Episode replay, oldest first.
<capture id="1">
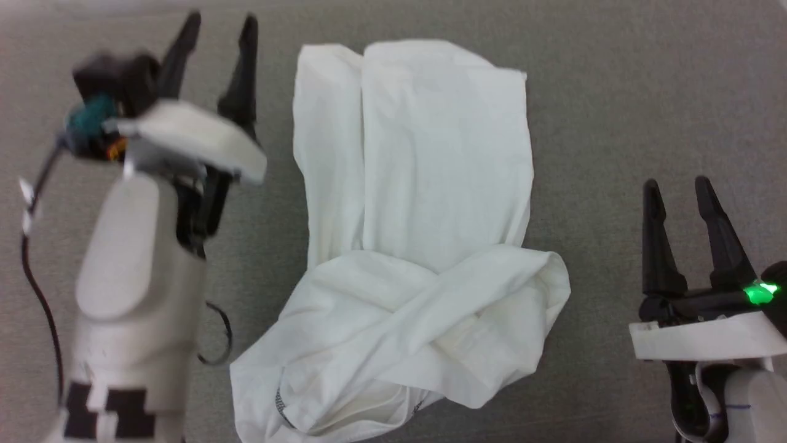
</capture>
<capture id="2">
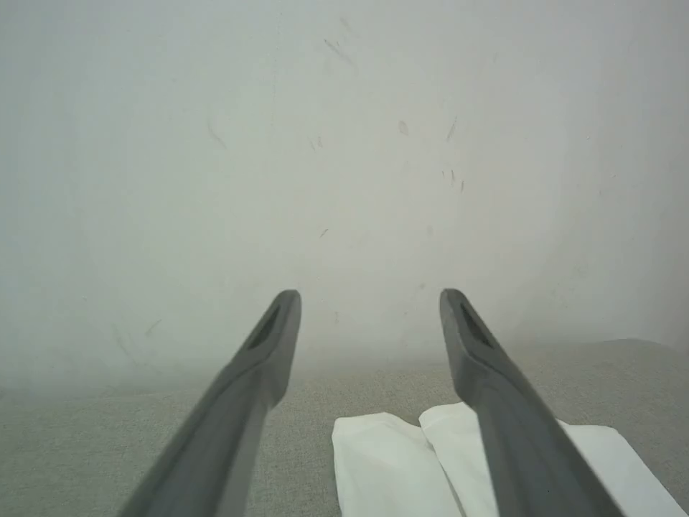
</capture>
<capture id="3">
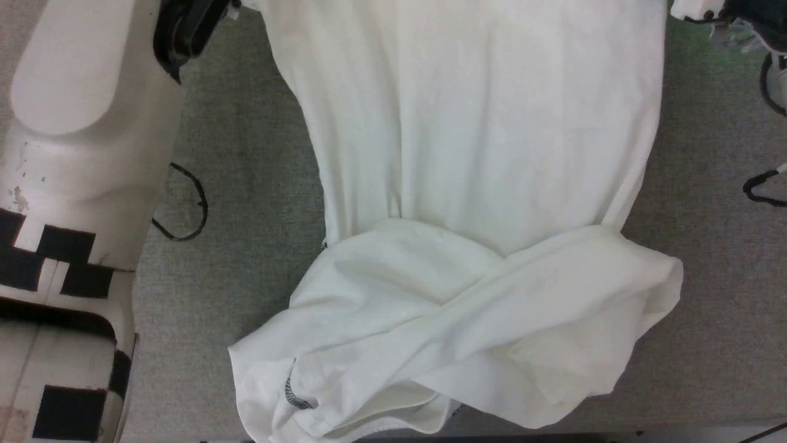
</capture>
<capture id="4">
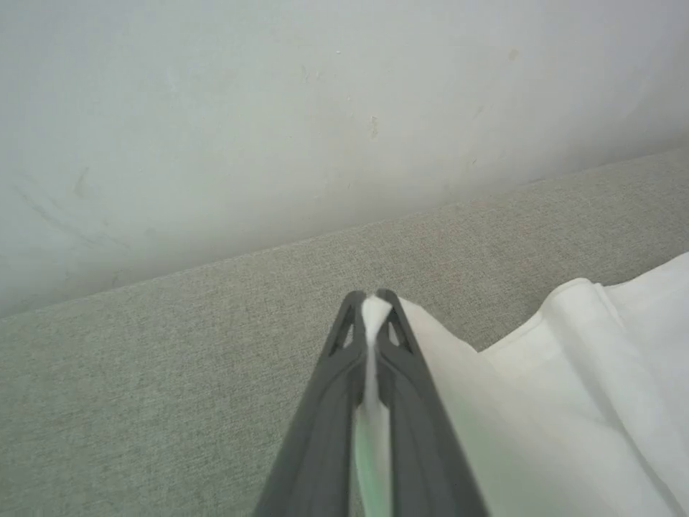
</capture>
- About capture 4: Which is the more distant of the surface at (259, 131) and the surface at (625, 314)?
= surface at (259, 131)
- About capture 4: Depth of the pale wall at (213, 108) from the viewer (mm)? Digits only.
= 249
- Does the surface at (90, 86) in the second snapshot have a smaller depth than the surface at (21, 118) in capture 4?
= no
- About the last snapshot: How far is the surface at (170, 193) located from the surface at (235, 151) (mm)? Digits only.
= 66
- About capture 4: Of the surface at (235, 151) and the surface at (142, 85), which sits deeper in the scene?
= surface at (235, 151)
